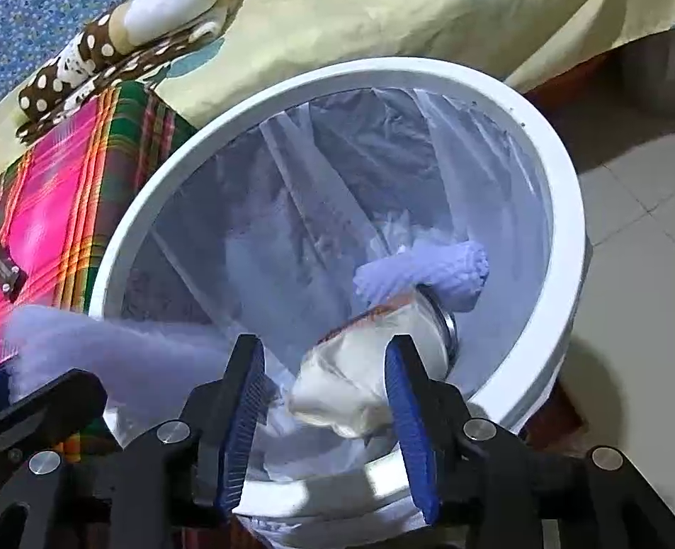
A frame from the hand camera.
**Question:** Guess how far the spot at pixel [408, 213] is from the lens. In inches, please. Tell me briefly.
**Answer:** Seen from the camera, the spot at pixel [408, 213] lies at a depth of 12.3 in.

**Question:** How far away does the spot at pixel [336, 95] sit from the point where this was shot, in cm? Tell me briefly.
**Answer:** The distance from the camera to the spot at pixel [336, 95] is 25.2 cm.

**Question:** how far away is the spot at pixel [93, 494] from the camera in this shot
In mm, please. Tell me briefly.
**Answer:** The distance from the camera to the spot at pixel [93, 494] is 64 mm.

